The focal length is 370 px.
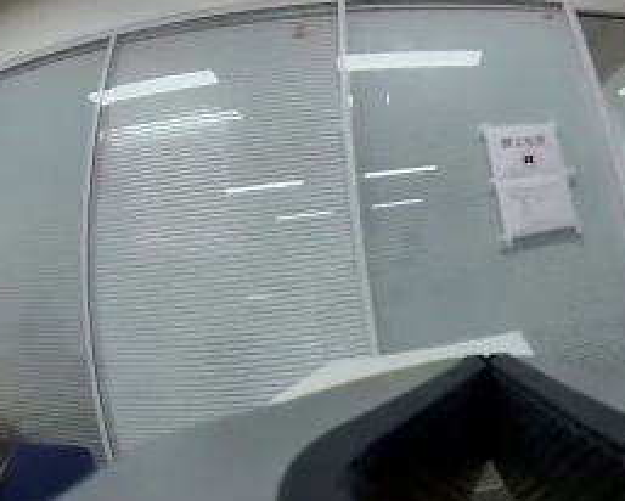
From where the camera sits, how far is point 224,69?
1.484m

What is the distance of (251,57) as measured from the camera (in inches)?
57.73

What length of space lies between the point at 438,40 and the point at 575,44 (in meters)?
0.644

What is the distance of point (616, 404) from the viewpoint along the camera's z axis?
0.061m

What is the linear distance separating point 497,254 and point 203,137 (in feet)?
3.928

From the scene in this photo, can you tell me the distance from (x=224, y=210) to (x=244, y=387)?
61.5 cm

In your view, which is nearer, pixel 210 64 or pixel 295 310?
pixel 295 310

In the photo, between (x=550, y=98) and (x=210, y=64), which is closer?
(x=550, y=98)

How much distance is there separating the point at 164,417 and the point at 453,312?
43.40 inches

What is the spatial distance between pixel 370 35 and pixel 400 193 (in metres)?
0.699

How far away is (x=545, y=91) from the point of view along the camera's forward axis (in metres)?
1.176

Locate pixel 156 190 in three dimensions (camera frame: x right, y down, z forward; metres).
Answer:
(-0.604, -0.209, 1.476)

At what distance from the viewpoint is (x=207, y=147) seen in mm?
1453

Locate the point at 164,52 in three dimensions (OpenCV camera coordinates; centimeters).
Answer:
(-71.0, -82.3, 156.0)

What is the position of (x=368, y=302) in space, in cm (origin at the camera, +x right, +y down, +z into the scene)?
(17.9, 17.7, 124.8)

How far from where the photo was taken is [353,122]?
1340 millimetres

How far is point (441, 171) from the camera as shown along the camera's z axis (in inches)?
49.26

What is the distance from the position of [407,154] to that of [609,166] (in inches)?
33.05

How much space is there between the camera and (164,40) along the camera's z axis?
61.87 inches

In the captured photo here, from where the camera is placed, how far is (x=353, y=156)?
4.311 feet

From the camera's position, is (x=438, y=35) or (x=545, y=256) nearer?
(x=545, y=256)
